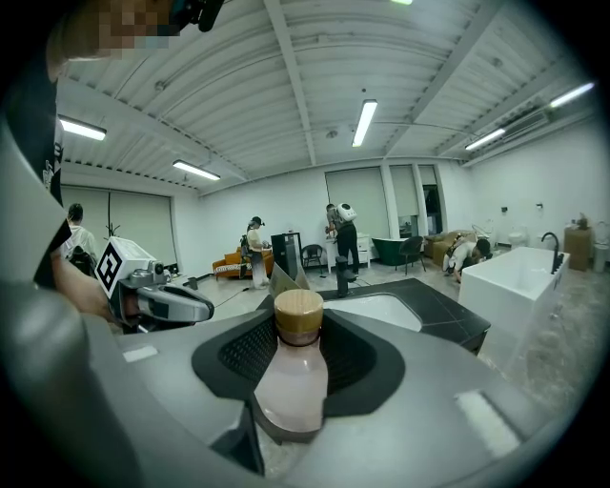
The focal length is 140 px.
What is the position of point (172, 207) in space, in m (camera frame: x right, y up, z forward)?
(-3.672, 0.936, 3.111)

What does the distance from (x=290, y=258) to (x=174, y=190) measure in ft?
12.298

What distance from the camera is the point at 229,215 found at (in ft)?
12.995

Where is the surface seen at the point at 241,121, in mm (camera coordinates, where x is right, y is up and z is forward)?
(-946, 1800, 1699)

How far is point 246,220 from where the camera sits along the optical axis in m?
3.911

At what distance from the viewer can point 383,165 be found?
332.7 centimetres

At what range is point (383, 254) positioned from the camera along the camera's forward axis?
3.066 m

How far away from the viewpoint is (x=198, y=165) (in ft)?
8.292

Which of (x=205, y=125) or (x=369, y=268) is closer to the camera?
(x=205, y=125)

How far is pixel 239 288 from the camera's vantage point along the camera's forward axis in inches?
116.16

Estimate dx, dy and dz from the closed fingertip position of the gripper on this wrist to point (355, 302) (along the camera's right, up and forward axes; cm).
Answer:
(23.2, -22.3, 49.0)

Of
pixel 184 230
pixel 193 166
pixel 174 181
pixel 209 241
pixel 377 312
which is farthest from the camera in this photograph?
pixel 209 241

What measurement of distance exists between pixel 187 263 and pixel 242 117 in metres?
3.903

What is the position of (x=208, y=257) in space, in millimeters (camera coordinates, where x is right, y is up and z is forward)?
(-3140, -549, 4185)

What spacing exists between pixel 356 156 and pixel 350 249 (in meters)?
2.327

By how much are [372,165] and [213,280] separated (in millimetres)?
5415

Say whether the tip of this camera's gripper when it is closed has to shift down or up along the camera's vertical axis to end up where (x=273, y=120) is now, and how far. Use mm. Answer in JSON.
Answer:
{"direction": "up", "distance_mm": 1926}

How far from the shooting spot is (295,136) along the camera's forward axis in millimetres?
2376

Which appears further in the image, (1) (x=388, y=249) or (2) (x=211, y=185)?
(2) (x=211, y=185)

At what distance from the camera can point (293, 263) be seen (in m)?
3.026

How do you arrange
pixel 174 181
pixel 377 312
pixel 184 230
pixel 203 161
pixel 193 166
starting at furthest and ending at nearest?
pixel 184 230
pixel 174 181
pixel 203 161
pixel 193 166
pixel 377 312

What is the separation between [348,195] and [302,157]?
60.05 inches

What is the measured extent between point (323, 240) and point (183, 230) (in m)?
3.961

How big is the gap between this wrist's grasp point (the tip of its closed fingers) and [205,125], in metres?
2.696

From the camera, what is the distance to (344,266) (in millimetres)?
636

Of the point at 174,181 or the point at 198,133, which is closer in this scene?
the point at 198,133

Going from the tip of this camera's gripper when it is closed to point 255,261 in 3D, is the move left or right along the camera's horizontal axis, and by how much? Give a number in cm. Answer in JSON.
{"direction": "left", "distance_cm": 95.0}
